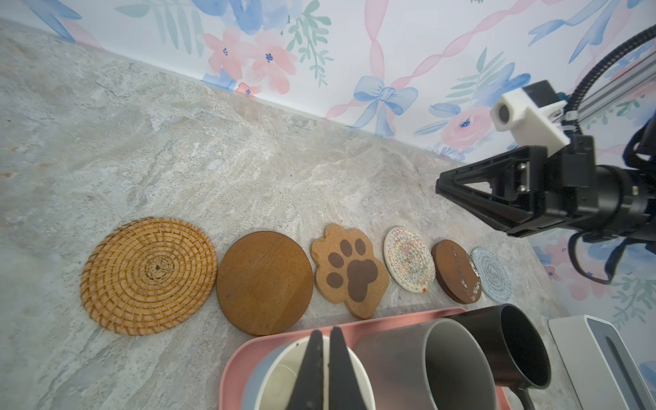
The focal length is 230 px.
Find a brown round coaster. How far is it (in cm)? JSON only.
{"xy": [265, 285], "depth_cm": 25.6}
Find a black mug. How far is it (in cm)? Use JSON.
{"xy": [488, 325], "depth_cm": 27.4}
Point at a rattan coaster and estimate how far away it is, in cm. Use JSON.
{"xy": [149, 276], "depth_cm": 21.9}
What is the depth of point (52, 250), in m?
0.202
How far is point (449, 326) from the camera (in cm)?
21.3
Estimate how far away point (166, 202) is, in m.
0.262
